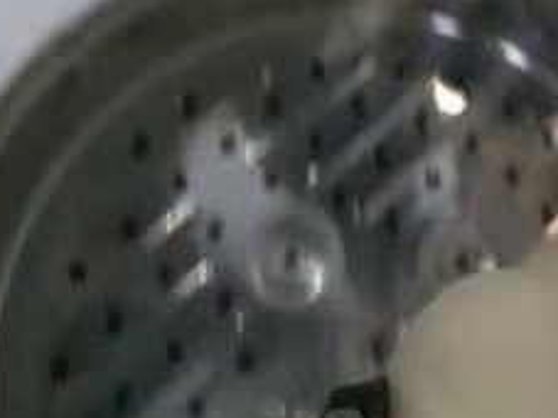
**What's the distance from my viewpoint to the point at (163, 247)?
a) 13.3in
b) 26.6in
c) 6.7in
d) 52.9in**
a

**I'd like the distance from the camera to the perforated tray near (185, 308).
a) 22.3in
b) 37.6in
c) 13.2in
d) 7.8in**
c

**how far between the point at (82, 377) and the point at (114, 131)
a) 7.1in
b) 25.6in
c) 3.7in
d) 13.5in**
c

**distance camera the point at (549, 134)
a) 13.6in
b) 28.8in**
a

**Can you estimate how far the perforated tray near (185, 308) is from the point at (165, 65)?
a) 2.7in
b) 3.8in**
b

